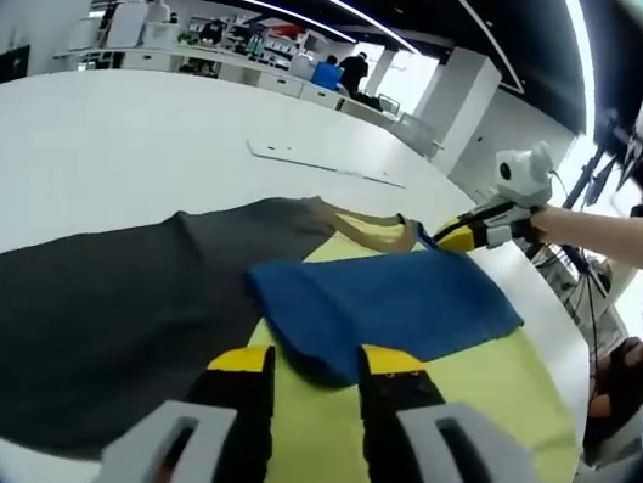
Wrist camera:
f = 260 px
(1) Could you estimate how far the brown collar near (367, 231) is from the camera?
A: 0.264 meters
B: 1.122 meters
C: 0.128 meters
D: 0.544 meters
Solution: A
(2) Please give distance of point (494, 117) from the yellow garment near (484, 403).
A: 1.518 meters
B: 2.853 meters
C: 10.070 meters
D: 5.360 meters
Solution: D
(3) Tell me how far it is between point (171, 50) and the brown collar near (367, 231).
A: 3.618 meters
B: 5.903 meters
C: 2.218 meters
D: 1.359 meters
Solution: C
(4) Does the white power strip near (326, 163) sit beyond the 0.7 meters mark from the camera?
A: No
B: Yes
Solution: A
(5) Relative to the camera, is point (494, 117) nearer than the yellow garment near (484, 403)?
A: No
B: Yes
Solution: A
